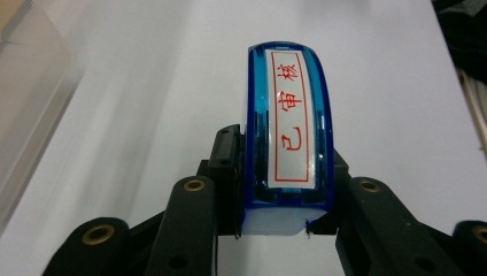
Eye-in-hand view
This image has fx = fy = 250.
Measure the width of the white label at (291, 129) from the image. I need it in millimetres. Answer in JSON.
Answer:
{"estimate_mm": 13}
